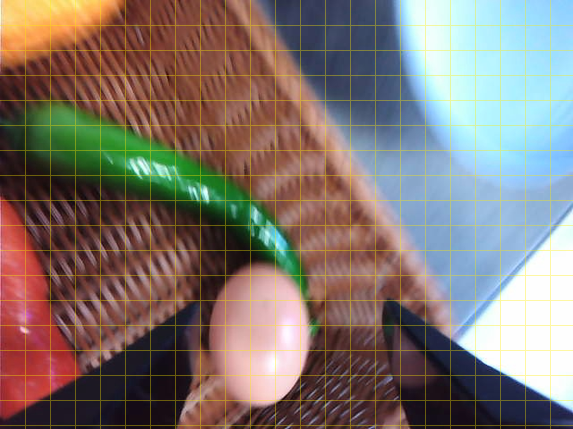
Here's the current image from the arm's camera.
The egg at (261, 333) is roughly 44 mm across.
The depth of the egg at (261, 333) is 166 mm.
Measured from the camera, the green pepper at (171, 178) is 174 mm away.
